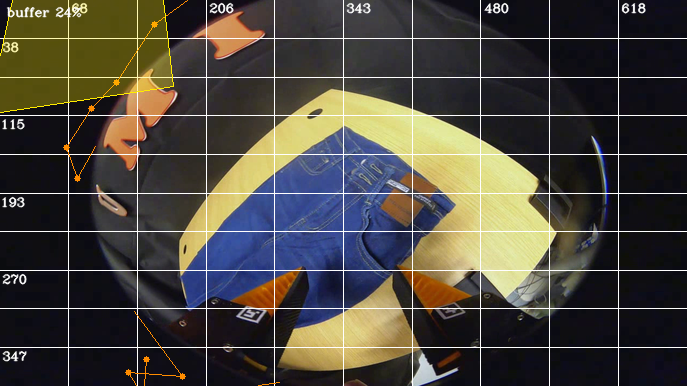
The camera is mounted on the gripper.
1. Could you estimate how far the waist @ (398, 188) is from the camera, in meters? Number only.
0.187
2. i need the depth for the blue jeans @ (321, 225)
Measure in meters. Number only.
0.232
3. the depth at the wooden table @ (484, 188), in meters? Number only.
0.182
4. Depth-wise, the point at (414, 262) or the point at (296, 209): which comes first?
point at (414, 262)
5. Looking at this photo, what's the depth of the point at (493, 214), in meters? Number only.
0.160
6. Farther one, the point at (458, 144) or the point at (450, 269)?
point at (458, 144)
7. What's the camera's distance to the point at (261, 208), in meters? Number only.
0.317
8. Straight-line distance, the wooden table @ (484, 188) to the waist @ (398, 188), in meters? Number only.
0.134
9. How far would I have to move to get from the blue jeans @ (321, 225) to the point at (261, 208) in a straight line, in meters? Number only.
0.160
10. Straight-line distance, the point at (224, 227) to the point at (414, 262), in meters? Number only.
0.436
